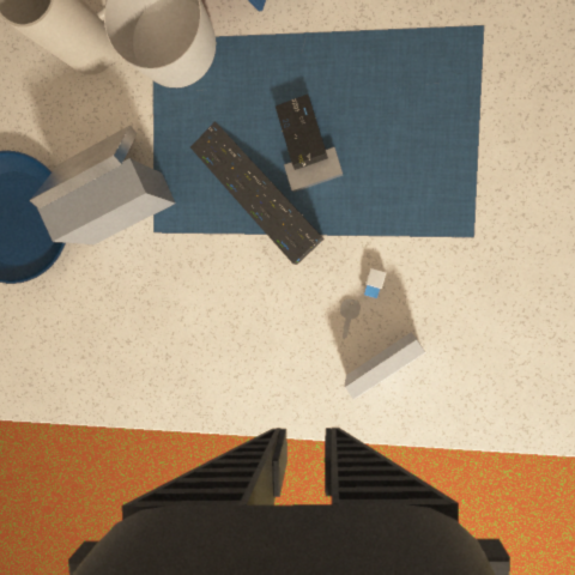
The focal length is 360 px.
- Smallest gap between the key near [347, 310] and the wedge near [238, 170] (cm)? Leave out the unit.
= 7.5
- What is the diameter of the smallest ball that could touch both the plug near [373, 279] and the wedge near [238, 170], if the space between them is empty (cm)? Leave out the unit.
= 7.0
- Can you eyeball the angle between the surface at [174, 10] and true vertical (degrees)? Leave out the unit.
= 90
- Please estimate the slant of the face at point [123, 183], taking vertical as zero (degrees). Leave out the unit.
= 90
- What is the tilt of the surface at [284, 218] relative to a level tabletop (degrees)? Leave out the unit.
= 9
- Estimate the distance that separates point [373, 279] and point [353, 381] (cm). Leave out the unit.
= 12.6
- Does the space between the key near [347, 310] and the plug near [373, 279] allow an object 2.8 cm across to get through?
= no
